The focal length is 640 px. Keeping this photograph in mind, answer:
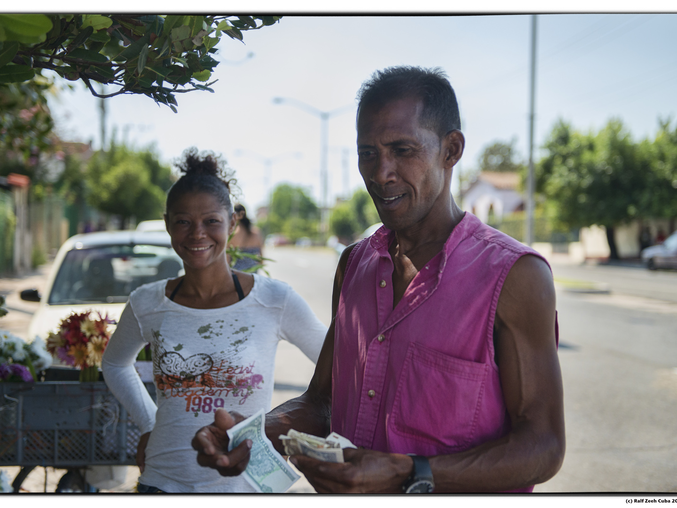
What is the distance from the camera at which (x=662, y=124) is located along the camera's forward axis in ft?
70.6

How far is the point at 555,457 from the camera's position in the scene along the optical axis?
1394mm

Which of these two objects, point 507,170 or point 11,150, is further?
point 507,170

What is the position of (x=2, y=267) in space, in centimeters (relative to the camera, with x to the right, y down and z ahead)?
(-761, 31, 1458)

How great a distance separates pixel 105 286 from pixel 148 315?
2.85 m

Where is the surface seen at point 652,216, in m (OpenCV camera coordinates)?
(12.23, -1.47, 24.51)

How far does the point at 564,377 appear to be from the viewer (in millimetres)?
6660

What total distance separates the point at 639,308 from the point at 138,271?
9954 mm

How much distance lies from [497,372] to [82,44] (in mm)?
1376

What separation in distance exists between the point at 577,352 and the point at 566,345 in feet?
1.36

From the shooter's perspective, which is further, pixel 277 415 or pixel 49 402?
pixel 49 402

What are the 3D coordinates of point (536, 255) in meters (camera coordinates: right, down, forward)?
(0.44, 0.00, 1.40)

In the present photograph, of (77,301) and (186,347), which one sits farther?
(77,301)

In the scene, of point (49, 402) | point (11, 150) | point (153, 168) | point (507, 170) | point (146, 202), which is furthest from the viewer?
point (507, 170)

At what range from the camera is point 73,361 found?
9.58 ft

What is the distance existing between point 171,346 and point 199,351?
102 mm

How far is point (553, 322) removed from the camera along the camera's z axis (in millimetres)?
1360

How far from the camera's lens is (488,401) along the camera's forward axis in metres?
1.43

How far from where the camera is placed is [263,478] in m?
1.63

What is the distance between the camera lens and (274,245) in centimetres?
7116

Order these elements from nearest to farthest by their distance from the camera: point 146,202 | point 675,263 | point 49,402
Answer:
point 49,402, point 675,263, point 146,202

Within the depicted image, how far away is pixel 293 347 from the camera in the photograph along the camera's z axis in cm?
822

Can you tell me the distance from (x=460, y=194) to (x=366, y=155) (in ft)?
156
